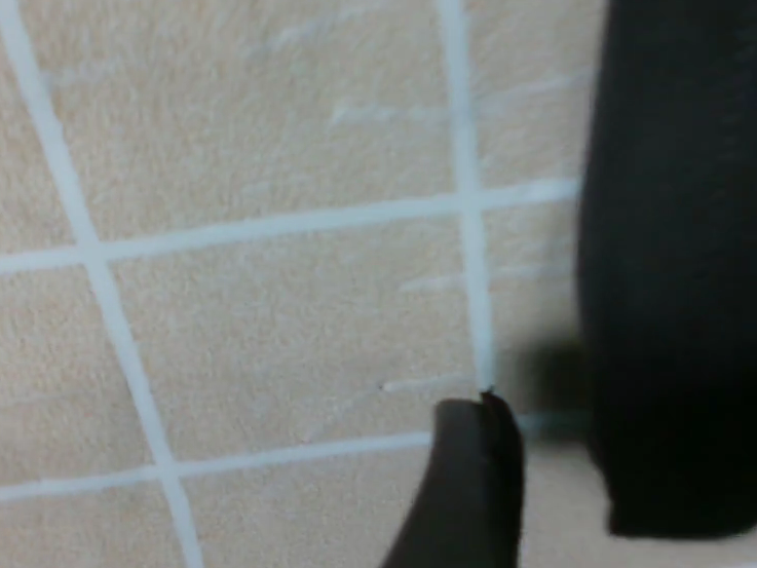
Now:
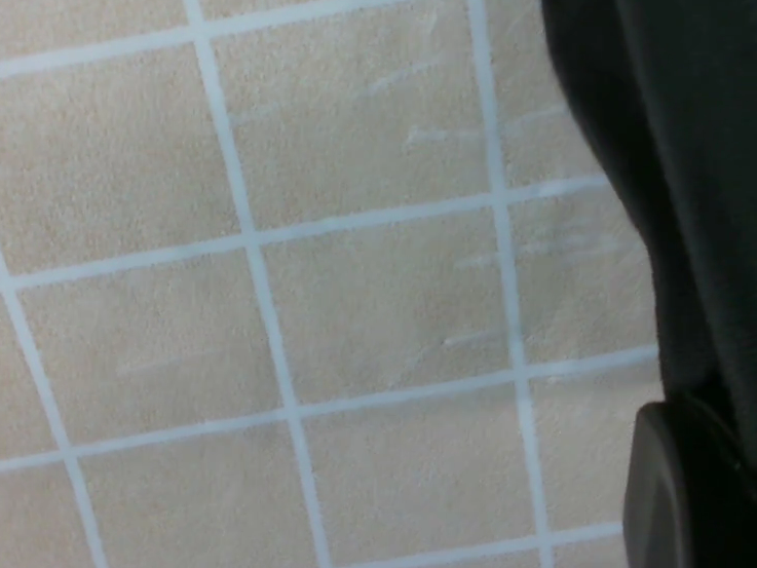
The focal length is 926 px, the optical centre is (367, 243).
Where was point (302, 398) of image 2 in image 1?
[181, 453]
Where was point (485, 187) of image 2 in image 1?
[448, 186]
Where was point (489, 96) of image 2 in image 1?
[462, 57]
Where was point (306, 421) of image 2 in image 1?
[188, 481]
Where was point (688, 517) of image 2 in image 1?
on the gripper
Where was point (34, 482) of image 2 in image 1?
out of view
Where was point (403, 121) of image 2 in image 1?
[326, 91]
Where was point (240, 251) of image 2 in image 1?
[77, 267]
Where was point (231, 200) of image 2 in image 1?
[57, 198]
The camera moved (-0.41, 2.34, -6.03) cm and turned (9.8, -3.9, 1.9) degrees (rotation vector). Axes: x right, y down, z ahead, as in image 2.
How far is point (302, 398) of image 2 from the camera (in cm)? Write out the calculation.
Same point in image 1: (181, 453)
Lens distortion: small
With the camera's turn undone = (181, 453) rotated by (-9.8, 3.9, -1.9) degrees = (247, 630)
Shift in y = 630 − 398 = 232 px
Pixels from centre = 630 − 243 = 387 px
Depth = (focal length × move down − pixels from centre × move ahead) ÷ shift = (926 × 2.34 − 387 × (-6.03)) ÷ 232 = (2166.84 − (-2333.61)) ÷ 232 = 4500.45 ÷ 232 = 19.4 cm
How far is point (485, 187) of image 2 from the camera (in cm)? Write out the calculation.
Same point in image 1: (448, 186)
Lens distortion: small
With the camera's turn undone = (448, 186) rotated by (-9.8, 3.9, -1.9) degrees = (513, 341)
Shift in y = 341 − 187 = 154 px
Pixels from centre = 341 − 243 = 98 px
Depth = (focal length × move down − pixels from centre × move ahead) ÷ shift = (926 × 2.34 − 98 × (-6.03)) ÷ 154 = (2166.84 − (-590.94)) ÷ 154 = 2757.78 ÷ 154 = 17.9 cm
